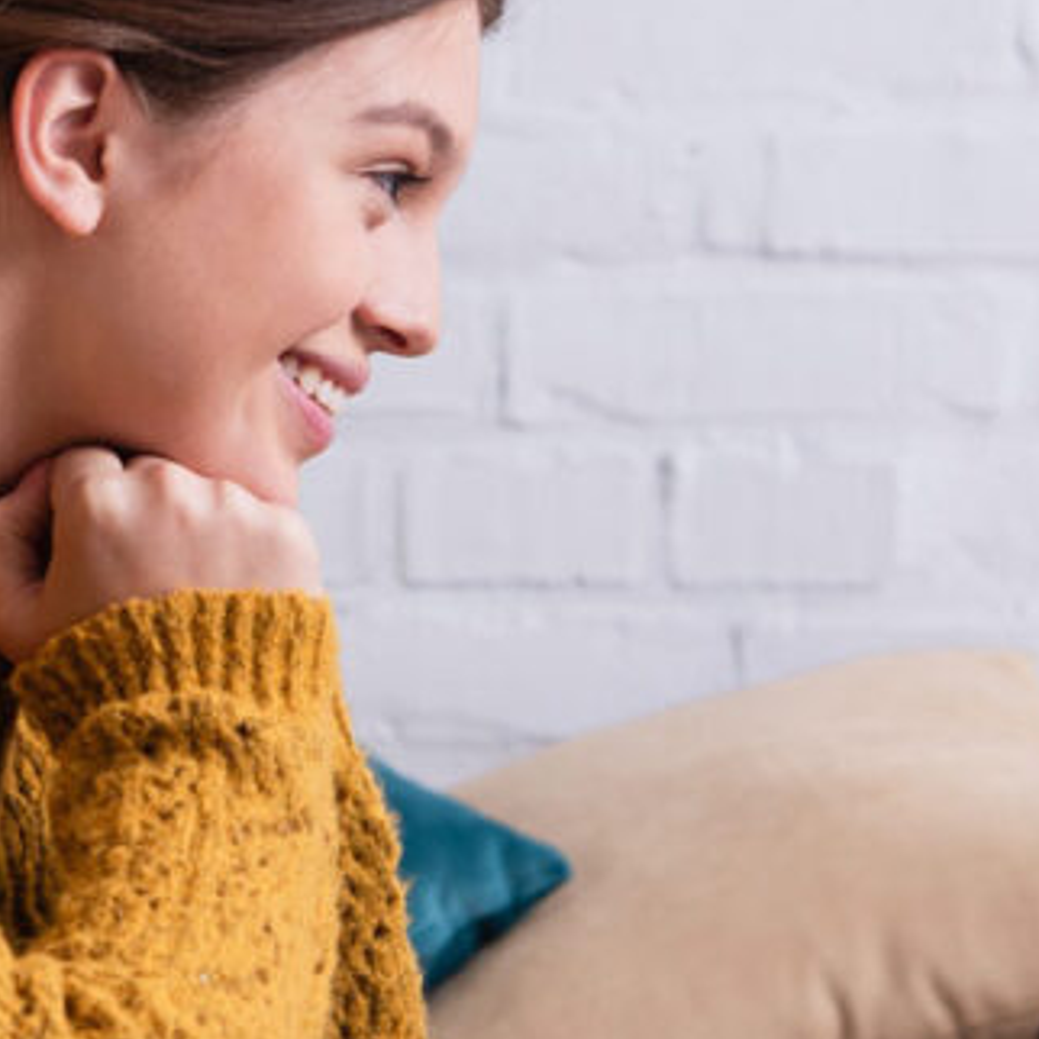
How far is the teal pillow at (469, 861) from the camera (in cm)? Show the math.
Opposite edges: (379, 760), (430, 991)
Real size ≈ 13.8 cm
Apparent size = sqrt((430 - 379)^2 + (991 - 760)^2) = 237 px
Focal length ≈ 2700 px
Distance = focal length * real size / apparent size = 2700 * 13.8 / 237 = 157.2 cm
